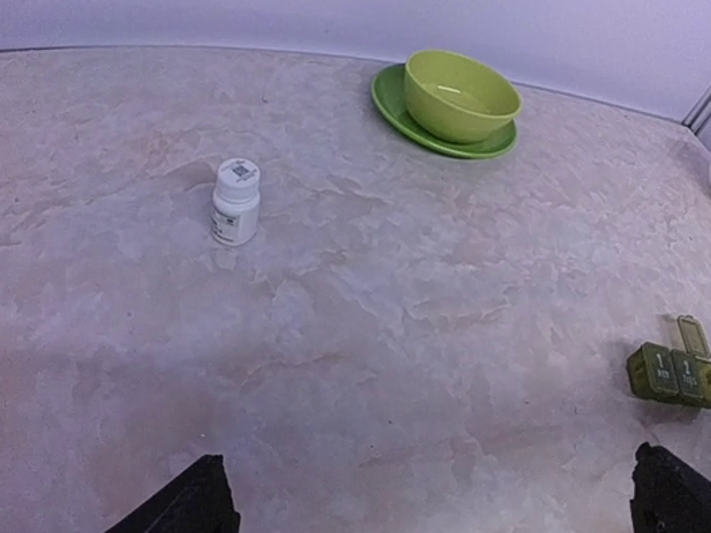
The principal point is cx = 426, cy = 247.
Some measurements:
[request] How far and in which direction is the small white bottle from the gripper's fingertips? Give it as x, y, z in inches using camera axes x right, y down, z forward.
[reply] (-4.3, -3.4, 6.3)
